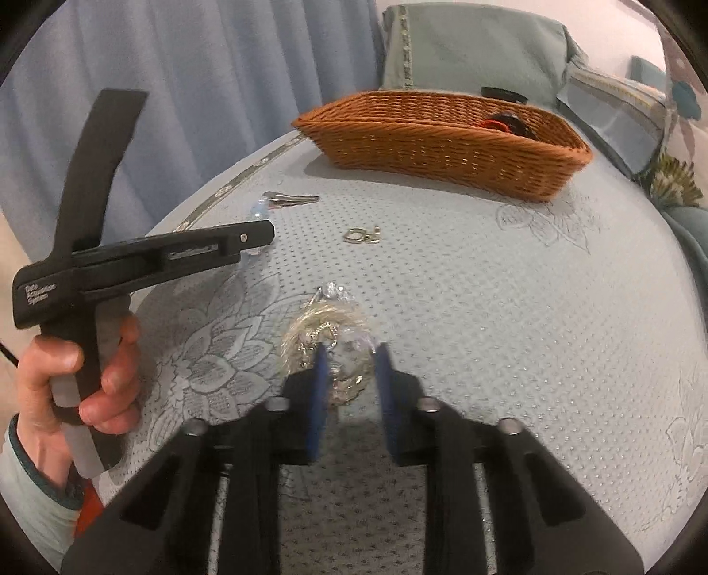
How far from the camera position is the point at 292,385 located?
0.09m

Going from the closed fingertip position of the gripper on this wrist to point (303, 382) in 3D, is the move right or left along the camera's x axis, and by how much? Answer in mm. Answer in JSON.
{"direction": "left", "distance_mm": 18}

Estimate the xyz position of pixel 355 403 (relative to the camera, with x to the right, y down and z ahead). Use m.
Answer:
(0.001, 0.053, 0.118)

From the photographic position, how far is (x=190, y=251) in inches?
4.19

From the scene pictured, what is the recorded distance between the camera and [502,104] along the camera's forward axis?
25.4 cm

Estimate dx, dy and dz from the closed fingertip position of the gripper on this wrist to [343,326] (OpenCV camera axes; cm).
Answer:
(-0.7, -1.6, 1.6)

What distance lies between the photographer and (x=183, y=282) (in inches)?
7.85

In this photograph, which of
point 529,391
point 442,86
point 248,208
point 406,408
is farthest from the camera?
point 442,86

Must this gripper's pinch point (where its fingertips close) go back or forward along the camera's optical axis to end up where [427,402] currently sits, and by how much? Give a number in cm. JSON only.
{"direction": "back", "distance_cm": 4.9}

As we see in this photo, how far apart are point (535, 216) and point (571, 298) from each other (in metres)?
0.09

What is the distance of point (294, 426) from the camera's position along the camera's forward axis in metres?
0.07

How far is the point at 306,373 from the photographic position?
0.09 meters

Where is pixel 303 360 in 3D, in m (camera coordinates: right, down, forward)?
(-0.025, 0.037, 0.134)

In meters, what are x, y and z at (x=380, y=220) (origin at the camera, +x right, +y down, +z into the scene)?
(0.021, -0.052, 0.205)

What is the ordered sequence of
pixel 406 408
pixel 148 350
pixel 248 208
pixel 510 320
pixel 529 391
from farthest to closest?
1. pixel 248 208
2. pixel 148 350
3. pixel 510 320
4. pixel 529 391
5. pixel 406 408

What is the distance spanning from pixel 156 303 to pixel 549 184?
349mm

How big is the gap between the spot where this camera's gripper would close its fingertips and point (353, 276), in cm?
5.9

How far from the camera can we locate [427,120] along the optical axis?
31.4 centimetres

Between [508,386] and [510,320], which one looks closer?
[508,386]

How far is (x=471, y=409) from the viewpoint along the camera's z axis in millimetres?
104

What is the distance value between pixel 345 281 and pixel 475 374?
93 mm

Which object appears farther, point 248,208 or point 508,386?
point 248,208

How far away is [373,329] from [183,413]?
0.401 feet

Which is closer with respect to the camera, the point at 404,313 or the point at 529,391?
the point at 529,391

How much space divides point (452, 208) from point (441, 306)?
9.8 centimetres

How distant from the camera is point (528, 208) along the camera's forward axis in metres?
0.19

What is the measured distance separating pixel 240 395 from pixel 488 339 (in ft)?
0.44
